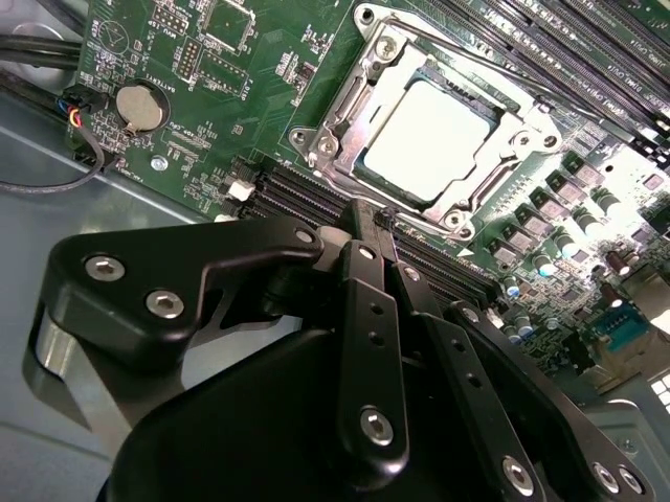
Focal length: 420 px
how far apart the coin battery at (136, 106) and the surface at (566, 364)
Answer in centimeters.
approximately 27.0 centimeters
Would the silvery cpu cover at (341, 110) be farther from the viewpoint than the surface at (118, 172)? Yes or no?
no
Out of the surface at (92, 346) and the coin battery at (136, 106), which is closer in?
the surface at (92, 346)
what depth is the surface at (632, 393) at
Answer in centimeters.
approximately 21.3 centimeters
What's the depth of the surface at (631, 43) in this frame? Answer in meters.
approximately 0.153 meters
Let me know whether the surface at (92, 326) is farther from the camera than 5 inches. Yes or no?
no
